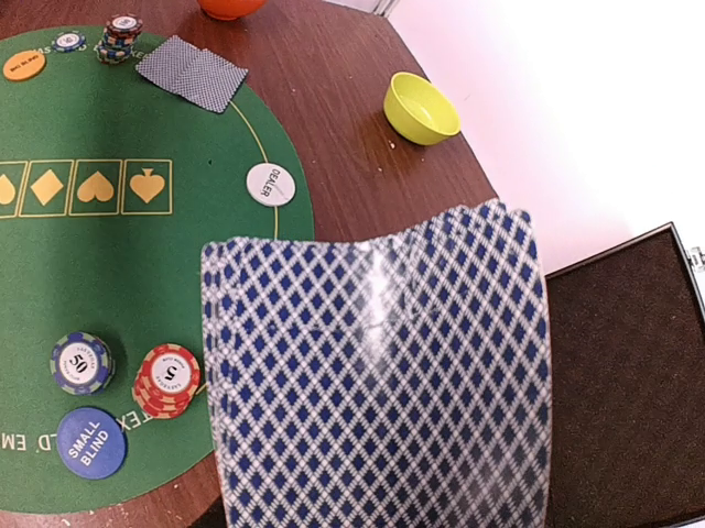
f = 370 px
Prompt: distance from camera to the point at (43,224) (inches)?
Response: 8.5 inches

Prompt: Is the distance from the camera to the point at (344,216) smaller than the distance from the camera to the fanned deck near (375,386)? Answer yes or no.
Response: no

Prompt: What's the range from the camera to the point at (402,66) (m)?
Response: 0.581 metres

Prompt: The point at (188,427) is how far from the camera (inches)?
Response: 8.7 inches

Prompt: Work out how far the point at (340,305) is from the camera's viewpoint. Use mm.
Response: 70 millimetres

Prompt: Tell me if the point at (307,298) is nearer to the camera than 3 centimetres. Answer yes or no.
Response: no

